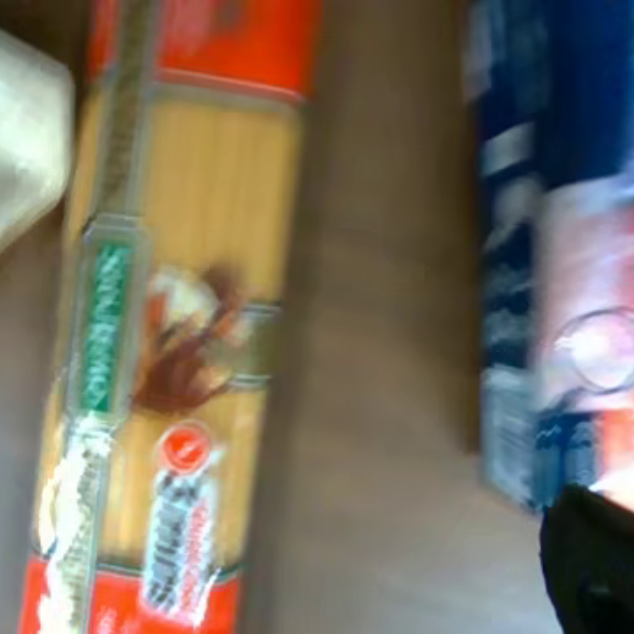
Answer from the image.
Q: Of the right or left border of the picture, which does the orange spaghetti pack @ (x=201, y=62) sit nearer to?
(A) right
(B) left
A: (B)
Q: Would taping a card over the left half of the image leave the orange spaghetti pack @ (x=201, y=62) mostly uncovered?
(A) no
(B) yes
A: (A)
